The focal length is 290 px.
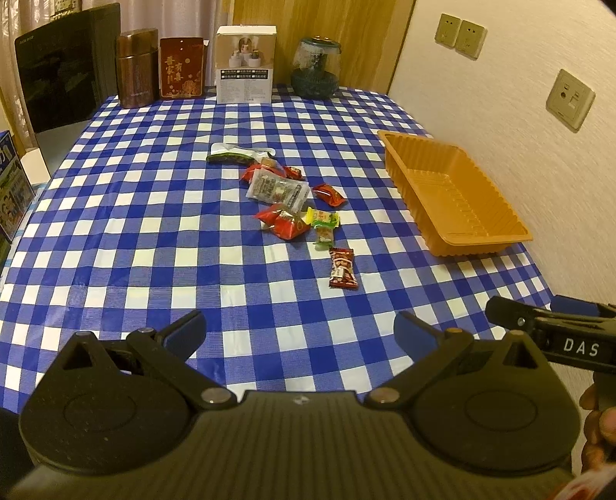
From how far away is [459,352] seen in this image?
0.07 metres

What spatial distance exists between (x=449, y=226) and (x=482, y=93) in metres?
0.34

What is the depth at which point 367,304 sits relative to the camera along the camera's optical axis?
31.6cm

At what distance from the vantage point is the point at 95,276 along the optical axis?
0.28m

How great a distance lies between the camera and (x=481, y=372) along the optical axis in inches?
2.40

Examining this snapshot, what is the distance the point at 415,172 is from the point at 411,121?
0.28 meters

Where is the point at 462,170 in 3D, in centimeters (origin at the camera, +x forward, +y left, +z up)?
(49.9, -33.1, 14.6)

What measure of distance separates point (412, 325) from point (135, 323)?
0.27 meters

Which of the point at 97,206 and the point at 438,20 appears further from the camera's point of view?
the point at 438,20

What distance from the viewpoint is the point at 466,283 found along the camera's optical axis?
355 mm

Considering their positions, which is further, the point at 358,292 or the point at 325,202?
the point at 325,202

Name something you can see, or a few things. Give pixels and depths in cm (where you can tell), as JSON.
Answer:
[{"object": "clear packet", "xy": [277, 190]}, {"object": "yellow-green candy", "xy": [323, 220], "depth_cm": 38.0}, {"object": "dark-red candy", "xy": [341, 267], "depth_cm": 32.9}, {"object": "table", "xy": [114, 239], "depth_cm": 32.1}, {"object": "red packet", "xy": [285, 223], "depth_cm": 35.2}]

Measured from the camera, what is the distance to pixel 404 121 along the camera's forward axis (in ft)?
2.27

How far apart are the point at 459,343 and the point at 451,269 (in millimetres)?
335

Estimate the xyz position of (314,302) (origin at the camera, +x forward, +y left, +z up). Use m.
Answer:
(0.311, -0.017, -0.066)

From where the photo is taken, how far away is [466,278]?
0.36 metres

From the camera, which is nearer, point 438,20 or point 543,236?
point 543,236

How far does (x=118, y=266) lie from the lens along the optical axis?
29.7 cm
